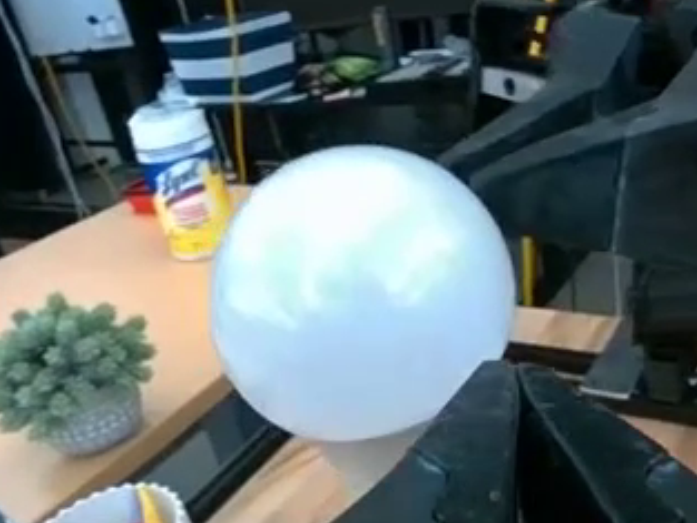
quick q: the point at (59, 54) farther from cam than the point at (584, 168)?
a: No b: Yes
b
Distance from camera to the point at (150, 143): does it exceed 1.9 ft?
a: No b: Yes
b
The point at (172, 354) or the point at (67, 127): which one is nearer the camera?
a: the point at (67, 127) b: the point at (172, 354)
b
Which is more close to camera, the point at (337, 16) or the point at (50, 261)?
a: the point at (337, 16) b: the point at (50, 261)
b
